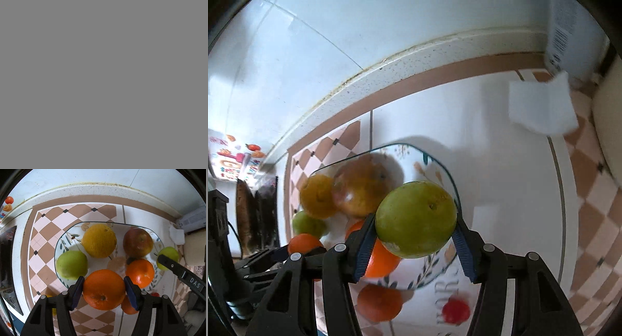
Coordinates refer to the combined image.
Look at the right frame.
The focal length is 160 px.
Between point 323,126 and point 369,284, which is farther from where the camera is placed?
point 323,126

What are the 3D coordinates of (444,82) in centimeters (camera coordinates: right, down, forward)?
(4.2, -12.7, 18.9)

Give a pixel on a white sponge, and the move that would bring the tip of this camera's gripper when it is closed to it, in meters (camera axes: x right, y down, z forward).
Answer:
(541, 106), offset (0.141, -0.114, -0.007)

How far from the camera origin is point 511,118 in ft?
0.476

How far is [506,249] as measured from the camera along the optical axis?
0.132 m

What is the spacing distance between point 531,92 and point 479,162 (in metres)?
0.110

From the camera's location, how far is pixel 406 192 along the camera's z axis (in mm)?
99

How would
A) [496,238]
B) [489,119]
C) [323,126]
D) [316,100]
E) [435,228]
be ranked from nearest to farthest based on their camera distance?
[435,228], [496,238], [489,119], [316,100], [323,126]

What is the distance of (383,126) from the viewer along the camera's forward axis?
0.219 meters

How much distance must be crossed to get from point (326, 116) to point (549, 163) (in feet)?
1.215

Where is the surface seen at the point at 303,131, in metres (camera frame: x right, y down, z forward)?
(-0.259, -0.104, 0.302)

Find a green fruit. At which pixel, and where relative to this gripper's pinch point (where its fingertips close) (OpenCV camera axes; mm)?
(416, 220), offset (0, -11, -39)

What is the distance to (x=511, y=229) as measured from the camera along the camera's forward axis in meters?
0.134

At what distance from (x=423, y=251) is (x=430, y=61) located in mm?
230

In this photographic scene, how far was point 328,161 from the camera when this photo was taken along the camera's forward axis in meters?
0.262

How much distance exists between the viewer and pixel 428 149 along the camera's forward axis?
0.186m

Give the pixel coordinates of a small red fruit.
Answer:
(456,311)

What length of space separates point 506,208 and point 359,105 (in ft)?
0.878

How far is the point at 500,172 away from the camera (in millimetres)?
148

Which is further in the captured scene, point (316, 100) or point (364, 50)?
point (316, 100)
